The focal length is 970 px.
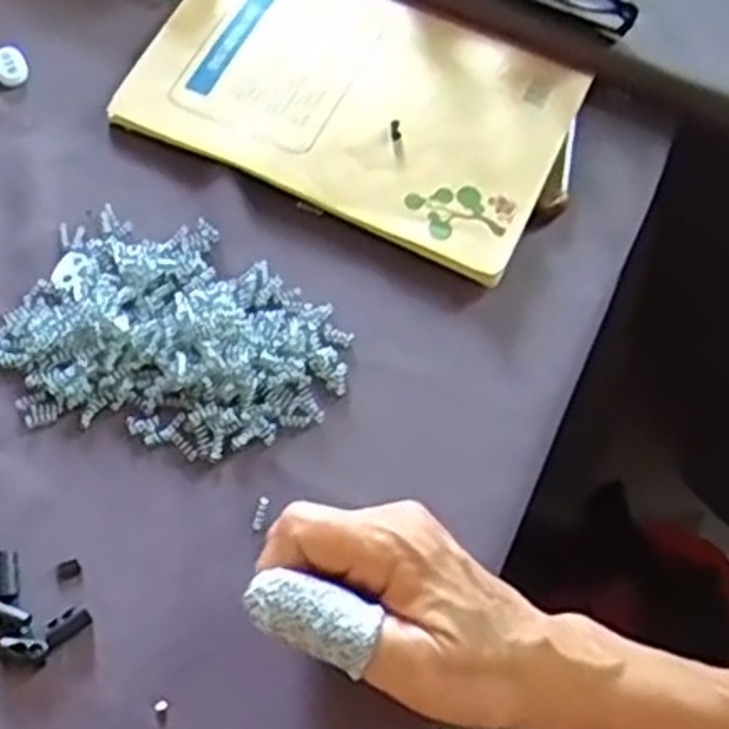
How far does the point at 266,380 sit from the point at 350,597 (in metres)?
0.126

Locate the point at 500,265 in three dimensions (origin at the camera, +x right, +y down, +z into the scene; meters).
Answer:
(0.063, -0.046, 0.455)

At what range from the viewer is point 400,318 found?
44.9cm

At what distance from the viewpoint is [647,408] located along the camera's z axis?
0.932 m

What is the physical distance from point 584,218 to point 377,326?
0.125 m

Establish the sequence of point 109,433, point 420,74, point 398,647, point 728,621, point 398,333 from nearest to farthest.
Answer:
point 398,647 < point 109,433 < point 398,333 < point 420,74 < point 728,621

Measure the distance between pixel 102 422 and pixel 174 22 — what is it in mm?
222

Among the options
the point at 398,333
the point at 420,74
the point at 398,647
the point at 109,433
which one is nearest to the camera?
the point at 398,647

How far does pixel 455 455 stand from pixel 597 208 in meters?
0.159

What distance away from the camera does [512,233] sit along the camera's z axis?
18.23 inches

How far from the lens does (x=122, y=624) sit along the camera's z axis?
0.371 meters

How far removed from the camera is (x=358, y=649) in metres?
0.306

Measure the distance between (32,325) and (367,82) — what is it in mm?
203

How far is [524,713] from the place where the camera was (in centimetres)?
32.6

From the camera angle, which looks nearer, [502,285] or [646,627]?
[502,285]

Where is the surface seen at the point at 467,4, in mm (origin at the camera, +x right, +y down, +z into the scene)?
(54, -192, 524)

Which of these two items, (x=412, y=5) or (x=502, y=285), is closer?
(x=502, y=285)

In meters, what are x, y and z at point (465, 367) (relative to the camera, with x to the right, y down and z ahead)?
(0.045, 0.001, 0.442)

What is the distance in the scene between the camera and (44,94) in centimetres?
48.0

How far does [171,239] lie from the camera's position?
44.7cm

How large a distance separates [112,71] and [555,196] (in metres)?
0.230

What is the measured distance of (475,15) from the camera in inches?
20.60

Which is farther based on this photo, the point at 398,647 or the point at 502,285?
the point at 502,285
